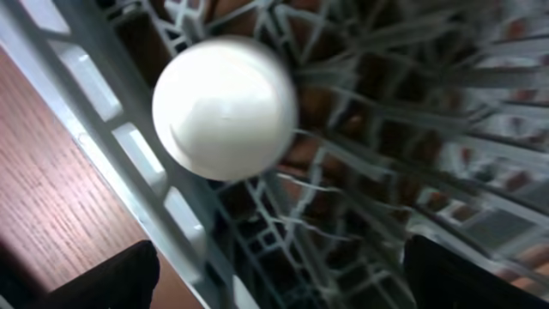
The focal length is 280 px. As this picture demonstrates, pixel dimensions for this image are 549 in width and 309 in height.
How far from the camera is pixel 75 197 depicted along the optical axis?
207 millimetres

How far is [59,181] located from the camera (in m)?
0.20

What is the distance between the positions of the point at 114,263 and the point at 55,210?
0.604 feet

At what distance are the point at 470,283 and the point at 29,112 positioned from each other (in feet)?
0.83

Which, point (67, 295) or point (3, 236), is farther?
point (3, 236)

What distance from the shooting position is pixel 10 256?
0.679 ft

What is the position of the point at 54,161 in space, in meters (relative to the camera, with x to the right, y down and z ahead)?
(-0.160, 0.005, 0.198)

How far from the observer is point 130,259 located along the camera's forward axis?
0.08 m

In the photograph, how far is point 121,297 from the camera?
0.257 feet

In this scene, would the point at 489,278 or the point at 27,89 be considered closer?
the point at 489,278

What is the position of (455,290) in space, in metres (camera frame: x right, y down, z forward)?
(0.046, 0.035, 0.071)

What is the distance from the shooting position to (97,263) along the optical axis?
0.22m

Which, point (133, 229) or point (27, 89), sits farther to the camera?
point (133, 229)

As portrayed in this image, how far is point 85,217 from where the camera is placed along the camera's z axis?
0.700 feet

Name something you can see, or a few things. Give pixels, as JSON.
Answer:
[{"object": "cup", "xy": [225, 108]}, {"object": "rack", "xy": [112, 136]}]

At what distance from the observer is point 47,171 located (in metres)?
0.20

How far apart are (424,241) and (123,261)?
90 millimetres

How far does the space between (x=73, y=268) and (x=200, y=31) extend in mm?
209
